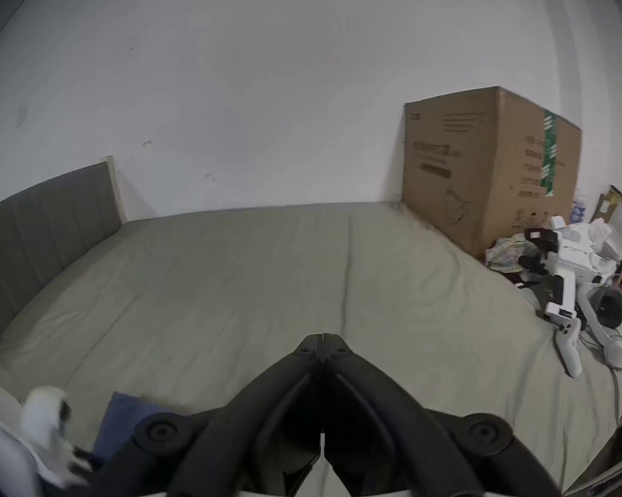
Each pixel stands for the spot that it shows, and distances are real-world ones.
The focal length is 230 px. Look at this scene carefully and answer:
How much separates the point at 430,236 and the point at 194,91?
1143 millimetres

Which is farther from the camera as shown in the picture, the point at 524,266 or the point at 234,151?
the point at 234,151

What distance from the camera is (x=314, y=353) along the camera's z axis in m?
0.095

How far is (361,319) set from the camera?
1.322 feet

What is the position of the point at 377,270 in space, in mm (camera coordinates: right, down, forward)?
(158, 54, 542)

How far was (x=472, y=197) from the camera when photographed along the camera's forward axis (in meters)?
0.565

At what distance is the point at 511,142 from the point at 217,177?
3.724 ft

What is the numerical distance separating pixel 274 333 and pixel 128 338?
29.8 centimetres

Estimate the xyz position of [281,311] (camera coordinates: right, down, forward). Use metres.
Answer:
(-0.055, 0.119, 0.431)

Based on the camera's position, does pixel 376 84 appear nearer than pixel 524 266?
No

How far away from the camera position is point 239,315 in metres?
0.422

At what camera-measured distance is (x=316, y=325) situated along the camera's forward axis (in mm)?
396

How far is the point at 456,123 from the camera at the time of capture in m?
0.578

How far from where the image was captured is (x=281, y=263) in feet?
1.940

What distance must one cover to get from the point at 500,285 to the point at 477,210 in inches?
8.95

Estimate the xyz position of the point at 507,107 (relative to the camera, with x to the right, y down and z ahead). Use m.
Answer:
(0.505, -0.362, 0.380)

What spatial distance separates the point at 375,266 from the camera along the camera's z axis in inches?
22.11

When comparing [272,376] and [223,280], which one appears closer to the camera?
[272,376]

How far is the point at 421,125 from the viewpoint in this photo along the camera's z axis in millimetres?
803

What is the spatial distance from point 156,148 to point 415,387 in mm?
1292

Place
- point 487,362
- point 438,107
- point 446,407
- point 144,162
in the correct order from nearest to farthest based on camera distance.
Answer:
point 446,407
point 487,362
point 438,107
point 144,162

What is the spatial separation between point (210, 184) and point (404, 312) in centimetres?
98.8

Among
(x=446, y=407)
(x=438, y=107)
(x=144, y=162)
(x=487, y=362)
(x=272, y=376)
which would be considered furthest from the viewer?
(x=144, y=162)
